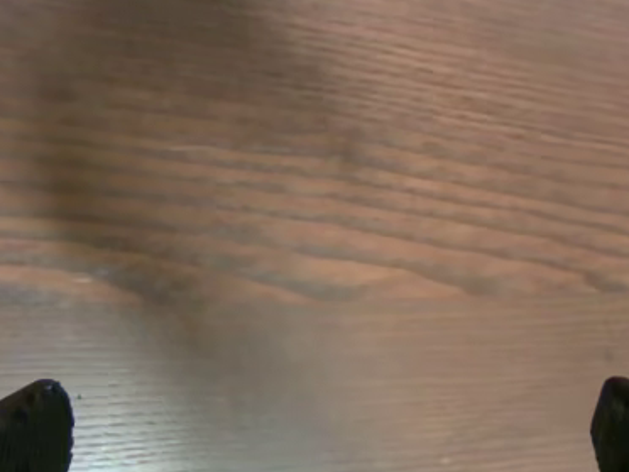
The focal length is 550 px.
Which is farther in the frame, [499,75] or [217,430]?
[499,75]

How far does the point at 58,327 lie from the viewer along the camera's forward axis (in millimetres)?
230

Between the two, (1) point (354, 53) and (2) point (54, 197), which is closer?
(2) point (54, 197)

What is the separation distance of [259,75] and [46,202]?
0.111 metres

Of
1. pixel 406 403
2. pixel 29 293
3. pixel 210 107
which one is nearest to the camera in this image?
pixel 29 293

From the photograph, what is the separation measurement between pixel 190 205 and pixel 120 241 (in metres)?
0.033

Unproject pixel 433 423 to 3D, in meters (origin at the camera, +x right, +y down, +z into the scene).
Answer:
(0.060, 0.094, 0.278)

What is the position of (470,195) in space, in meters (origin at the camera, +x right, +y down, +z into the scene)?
(0.084, -0.022, 0.293)

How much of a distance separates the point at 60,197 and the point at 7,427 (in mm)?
173

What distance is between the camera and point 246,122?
0.849 ft

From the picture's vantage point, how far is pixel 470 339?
287 millimetres

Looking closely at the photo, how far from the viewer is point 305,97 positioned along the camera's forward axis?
10.55 inches

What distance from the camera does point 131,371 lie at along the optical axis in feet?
0.780

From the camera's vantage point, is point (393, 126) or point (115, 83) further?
point (393, 126)

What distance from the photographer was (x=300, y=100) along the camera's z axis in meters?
0.267

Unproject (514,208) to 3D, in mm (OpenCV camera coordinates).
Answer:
(110, -15, 301)

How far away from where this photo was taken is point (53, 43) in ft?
0.772

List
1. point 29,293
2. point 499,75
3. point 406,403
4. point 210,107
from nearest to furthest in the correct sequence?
1. point 29,293
2. point 210,107
3. point 406,403
4. point 499,75

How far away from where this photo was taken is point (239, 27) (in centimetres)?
26.0

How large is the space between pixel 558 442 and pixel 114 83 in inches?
11.48

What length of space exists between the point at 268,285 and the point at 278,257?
1.3 centimetres

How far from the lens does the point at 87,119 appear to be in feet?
0.780

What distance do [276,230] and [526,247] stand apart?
141mm
